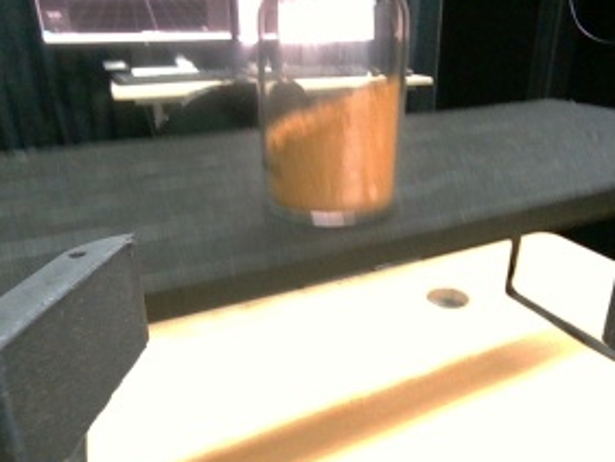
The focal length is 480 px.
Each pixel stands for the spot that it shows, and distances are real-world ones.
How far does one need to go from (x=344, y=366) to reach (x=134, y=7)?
71.68 inches

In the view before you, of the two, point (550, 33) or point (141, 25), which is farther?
point (141, 25)

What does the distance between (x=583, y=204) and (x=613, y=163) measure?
0.205ft

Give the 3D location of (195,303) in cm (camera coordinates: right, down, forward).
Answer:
(-3.9, 2.5, 16.8)

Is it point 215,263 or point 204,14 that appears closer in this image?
point 215,263

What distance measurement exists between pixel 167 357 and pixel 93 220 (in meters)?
0.177

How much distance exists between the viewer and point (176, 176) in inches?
10.72

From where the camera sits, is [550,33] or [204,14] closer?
[550,33]

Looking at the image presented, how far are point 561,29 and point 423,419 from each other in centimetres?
127.5

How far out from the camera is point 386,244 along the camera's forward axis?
0.189 m

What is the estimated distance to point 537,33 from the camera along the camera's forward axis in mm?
1275

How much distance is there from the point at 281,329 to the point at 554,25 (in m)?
1.232

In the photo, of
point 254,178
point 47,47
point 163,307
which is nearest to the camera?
point 163,307

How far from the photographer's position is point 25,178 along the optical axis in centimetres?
27.4

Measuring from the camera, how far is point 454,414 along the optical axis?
302 mm

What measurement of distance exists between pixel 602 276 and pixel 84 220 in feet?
1.573

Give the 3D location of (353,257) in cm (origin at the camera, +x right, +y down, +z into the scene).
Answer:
(1.8, 1.0, 18.5)

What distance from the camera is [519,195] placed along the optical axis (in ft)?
0.739

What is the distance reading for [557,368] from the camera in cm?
34.3

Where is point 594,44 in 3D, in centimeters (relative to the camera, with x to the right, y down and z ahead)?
(75.5, -49.0, 120.7)

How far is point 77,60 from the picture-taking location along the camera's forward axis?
1.886 m

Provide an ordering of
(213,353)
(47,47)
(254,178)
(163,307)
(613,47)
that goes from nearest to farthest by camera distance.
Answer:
(163,307) → (254,178) → (213,353) → (613,47) → (47,47)

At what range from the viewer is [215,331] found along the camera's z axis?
39.1 centimetres
